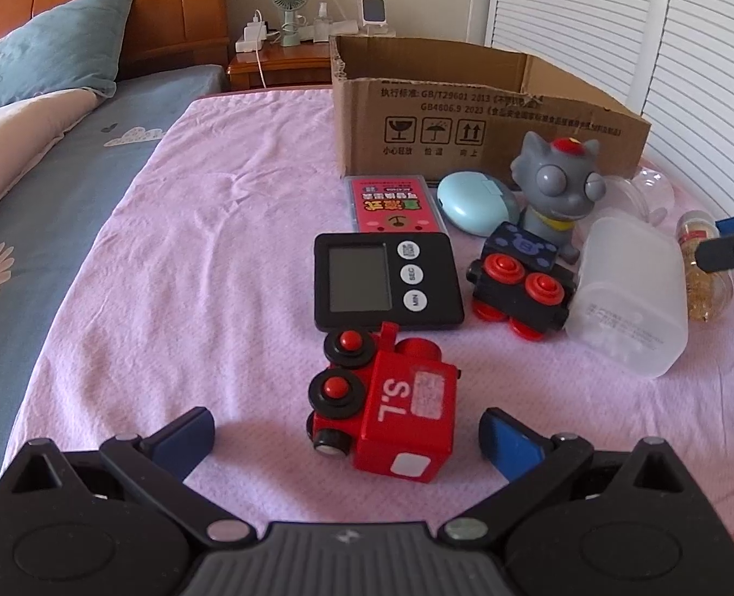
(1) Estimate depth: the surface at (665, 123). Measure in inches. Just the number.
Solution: 20.3
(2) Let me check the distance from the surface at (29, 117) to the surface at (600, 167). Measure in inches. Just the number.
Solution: 33.0
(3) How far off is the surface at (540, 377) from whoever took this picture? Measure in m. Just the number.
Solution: 0.168
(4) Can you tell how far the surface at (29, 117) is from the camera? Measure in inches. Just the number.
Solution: 18.8
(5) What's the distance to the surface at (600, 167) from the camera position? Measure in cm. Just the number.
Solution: 27.4
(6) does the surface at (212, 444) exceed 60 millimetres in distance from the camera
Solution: Yes.
